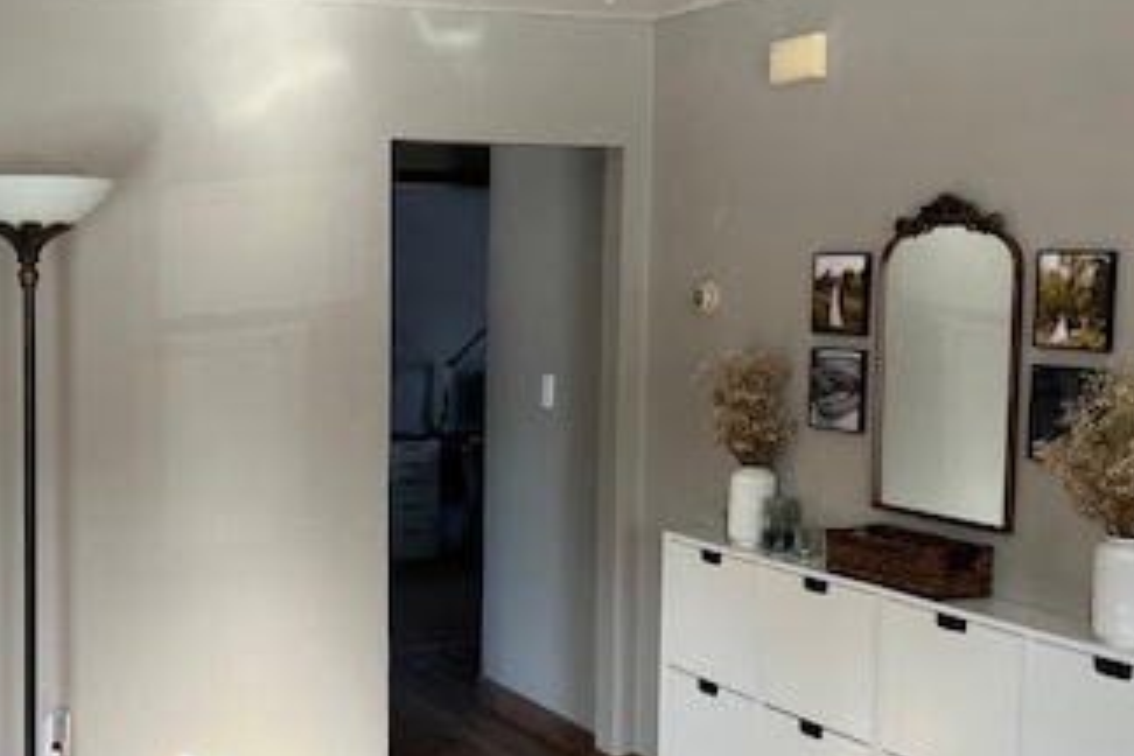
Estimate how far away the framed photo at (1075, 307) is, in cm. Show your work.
Opposite edges: (1075, 248), (1075, 352)
Real size ≈ 22.5 cm
Apparent size = 352 − 248 = 104 px
Focal length ≈ 1710 px
Depth = focal length × real size / apparent size = 1710 × 22.5 / 104 = 370.0 cm
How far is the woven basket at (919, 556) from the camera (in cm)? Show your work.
Opposite edges: (824, 544), (993, 577)
Real size ≈ 40.0 cm
Apparent size = √((993 − 824)² + (577 − 544)²) = 172 px
Depth = focal length × real size / apparent size = 1710 × 40.0 / 172 = 397.7 cm
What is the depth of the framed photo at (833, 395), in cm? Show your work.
Opposite edges: (838, 345), (838, 433)
Real size ≈ 23.1 cm
Apparent size = 433 − 345 = 88 px
Depth = focal length × real size / apparent size = 1710 × 23.1 / 88 = 448.9 cm
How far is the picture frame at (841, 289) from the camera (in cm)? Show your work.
Opposite edges: (842, 251), (842, 337)
Real size ≈ 22.3 cm
Apparent size = 337 − 251 = 86 px
Depth = focal length × real size / apparent size = 1710 × 22.3 / 86 = 443.4 cm
